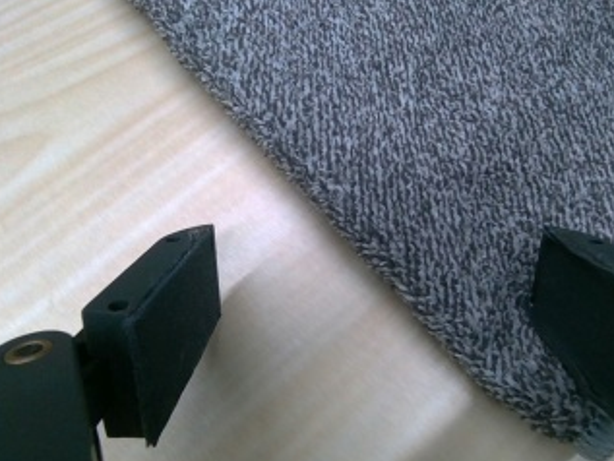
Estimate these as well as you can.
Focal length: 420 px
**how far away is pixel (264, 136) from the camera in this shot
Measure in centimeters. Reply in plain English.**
Seen from the camera, pixel (264, 136) lies at a depth of 12.4 centimeters.

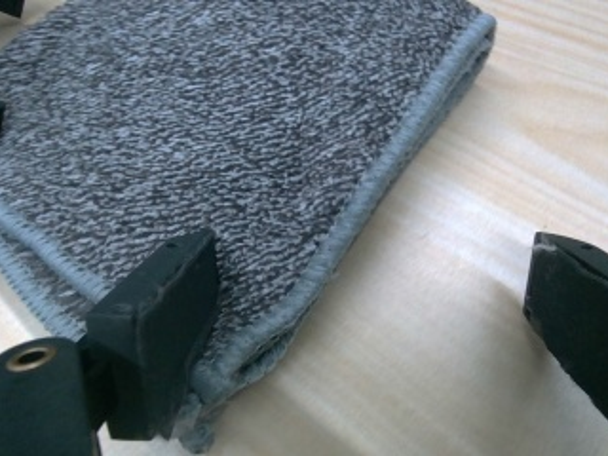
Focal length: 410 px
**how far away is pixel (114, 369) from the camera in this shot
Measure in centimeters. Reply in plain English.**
Seen from the camera, pixel (114, 369) lies at a depth of 6.2 centimeters.

